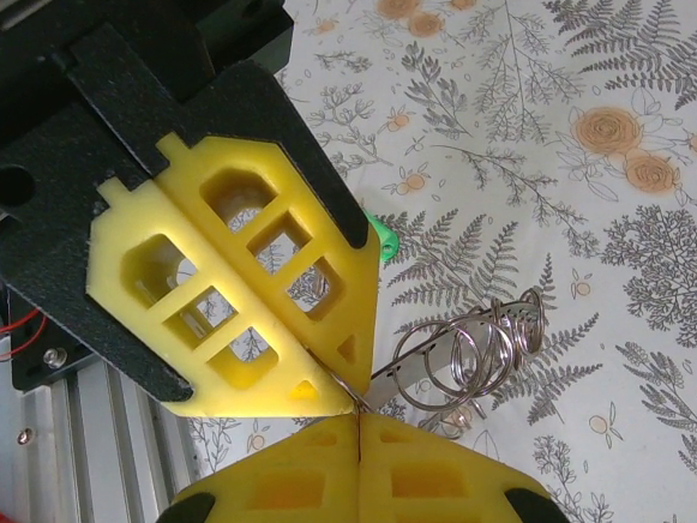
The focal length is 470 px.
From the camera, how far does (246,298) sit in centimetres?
8.3

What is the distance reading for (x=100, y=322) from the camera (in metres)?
0.076

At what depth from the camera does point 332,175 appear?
3.35 inches

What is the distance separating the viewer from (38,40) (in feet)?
0.218

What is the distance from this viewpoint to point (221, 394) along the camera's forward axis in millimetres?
86

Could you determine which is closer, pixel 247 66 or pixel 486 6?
pixel 247 66

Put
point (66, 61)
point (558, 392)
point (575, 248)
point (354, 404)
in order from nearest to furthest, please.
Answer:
point (66, 61)
point (354, 404)
point (558, 392)
point (575, 248)

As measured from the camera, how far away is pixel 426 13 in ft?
1.302

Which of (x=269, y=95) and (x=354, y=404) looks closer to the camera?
(x=269, y=95)

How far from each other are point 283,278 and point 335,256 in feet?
0.035

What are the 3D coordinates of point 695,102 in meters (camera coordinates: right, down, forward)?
(0.226, -0.104, 0.300)

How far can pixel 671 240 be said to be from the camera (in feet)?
0.865

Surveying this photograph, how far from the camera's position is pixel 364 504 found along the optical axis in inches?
2.40

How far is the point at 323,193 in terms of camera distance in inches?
3.35

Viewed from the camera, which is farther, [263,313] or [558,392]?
[558,392]

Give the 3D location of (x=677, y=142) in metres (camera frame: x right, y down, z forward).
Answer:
(0.207, -0.075, 0.290)

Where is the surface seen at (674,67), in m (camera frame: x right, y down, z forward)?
(0.224, -0.133, 0.315)

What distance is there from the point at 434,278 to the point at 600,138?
146mm

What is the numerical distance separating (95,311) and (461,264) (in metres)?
0.238

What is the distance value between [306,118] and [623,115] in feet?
0.744

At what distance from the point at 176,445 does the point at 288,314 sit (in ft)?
0.770

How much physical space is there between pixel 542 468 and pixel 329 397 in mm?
182

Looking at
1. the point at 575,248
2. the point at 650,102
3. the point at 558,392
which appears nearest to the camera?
the point at 558,392
